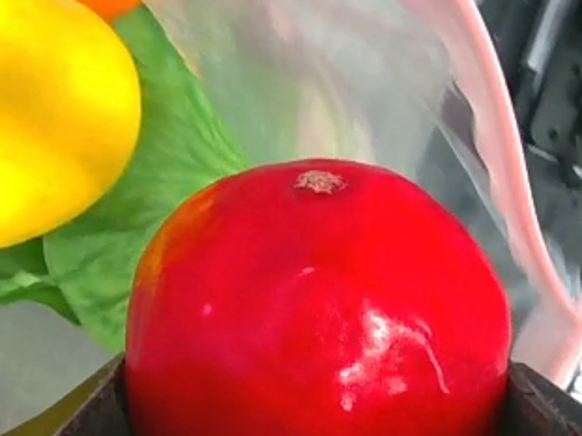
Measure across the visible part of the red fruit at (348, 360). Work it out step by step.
True size ≈ 6.7 cm
Edges: (126, 360), (508, 360)
Size in the image = 508 − 126 = 382 px
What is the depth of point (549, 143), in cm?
42.9
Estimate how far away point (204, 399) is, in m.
0.115
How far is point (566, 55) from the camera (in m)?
0.425
